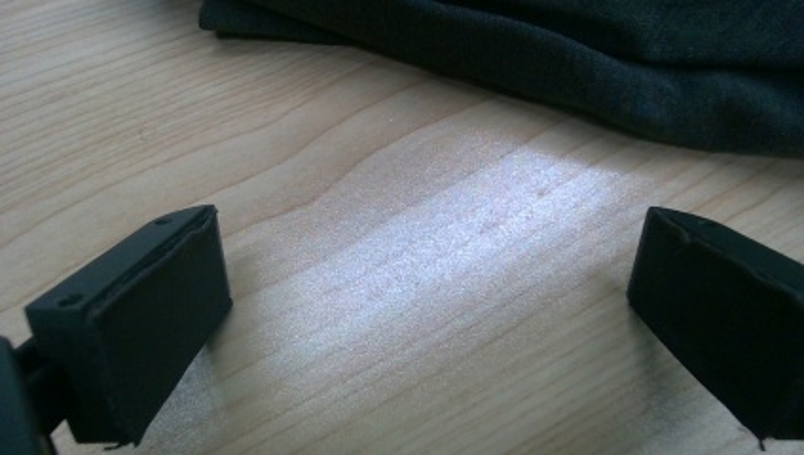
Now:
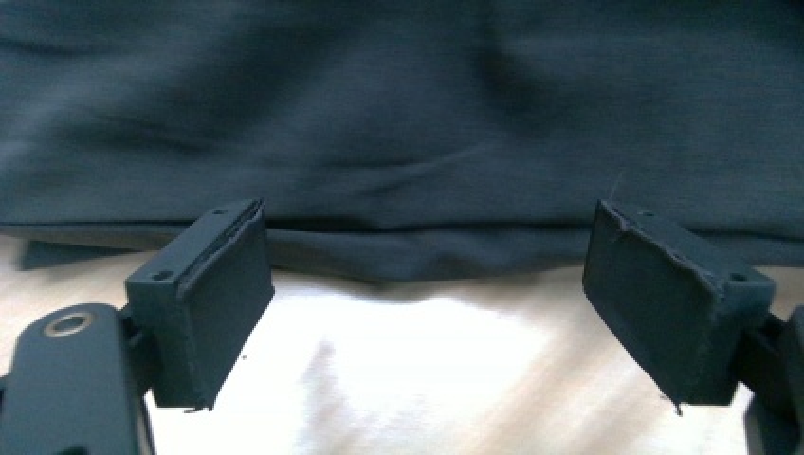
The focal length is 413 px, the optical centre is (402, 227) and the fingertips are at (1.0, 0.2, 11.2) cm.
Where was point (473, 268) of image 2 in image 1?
[753, 134]
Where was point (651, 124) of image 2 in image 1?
out of view
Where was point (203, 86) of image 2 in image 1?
out of view
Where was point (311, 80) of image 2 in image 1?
out of view
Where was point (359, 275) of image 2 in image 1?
[610, 116]
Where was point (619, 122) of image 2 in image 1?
out of view
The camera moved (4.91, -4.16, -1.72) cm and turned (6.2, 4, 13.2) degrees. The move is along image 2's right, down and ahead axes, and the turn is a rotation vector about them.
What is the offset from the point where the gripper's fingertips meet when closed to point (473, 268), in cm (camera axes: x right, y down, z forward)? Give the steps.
In image 1: (753, 134)
Lens distortion: small
Corrected for the turn = (753, 134) rotated by (-6.2, -4, -13.2) degrees = (675, 115)
Disparity in x = 675 − 473 = 202 px
Pixels from centre = 675 − 402 = 273 px
Depth = (focal length × move right − pixels from centre × move ahead) / disparity = (413 × 4.91 − 273 × (-1.72)) / 202 = (2027.83 − (-469.56)) / 202 = 2497.39 / 202 = 12.4 cm
Right of the camera = (x − centre x) × depth / focal length = (473 − 402) × 12.4 / 413 = 2.1 cm
Down from the camera = (y − centre y) × depth / focal length = (268 − 227) × 12.4 / 413 = 1.2 cm
From the fingertips = (right, down, depth) − fingertips = (2.1, 1.2, 12.4) − (1.0, 0.2, 11.2) = (1.1, 1.0, 1.2) cm
If I closed now, would that point be between the fingertips? maybe
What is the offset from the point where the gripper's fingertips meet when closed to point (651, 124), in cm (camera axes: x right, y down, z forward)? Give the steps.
In image 1: out of view, so can't triangulate
Depth ≈ 12.1 cm
Right of the camera = (x − centre x) × depth / focal length = (651 − 402) × 12.1 / 413 = 7.3 cm
Down from the camera = (y − centre y) × depth / focal length = (124 − 227) × 12.1 / 413 = -3.0 cm
From the fingertips = (right, down, depth) − fingertips = (7.3, -3.0, 12.1) − (1.0, 0.2, 11.2) = (6.3, -3.2, 0.9) cm
If I closed now, would that point be between the fingertips? no
